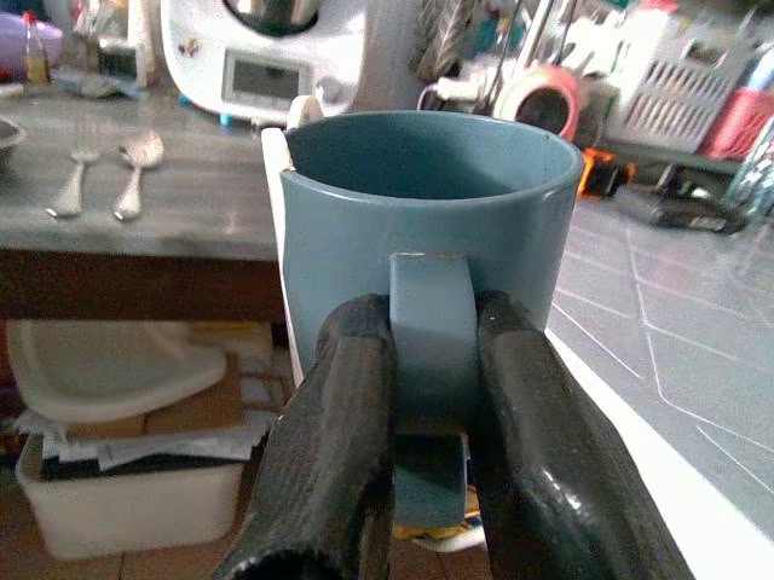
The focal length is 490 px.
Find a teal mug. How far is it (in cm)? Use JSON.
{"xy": [426, 208], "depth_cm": 8.5}
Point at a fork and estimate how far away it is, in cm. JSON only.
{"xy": [85, 154], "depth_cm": 45.4}
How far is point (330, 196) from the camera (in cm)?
8.9
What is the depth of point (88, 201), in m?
0.374
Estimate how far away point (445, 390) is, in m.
0.075
